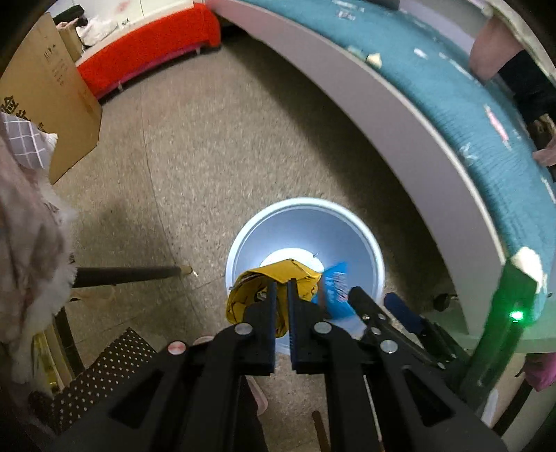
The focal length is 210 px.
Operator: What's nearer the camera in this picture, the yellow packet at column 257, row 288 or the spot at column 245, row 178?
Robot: yellow packet at column 257, row 288
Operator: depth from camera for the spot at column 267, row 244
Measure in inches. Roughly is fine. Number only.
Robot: 19
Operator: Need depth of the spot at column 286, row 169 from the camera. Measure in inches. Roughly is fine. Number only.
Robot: 26
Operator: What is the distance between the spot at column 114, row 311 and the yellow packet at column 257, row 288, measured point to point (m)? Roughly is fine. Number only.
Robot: 0.67
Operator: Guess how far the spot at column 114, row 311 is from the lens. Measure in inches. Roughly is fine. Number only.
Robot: 20
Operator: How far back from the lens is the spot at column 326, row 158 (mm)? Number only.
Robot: 677
